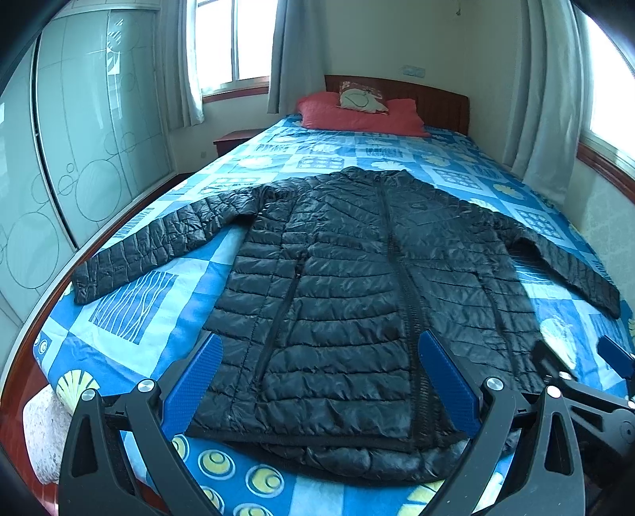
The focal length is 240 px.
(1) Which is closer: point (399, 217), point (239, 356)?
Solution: point (239, 356)
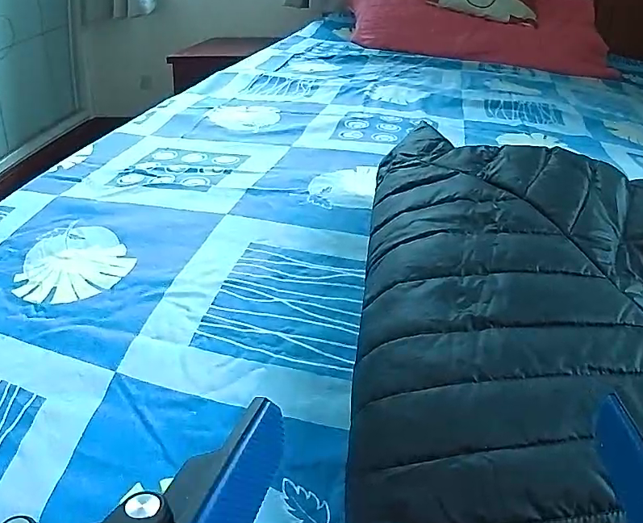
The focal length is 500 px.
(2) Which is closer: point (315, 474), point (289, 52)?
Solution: point (315, 474)
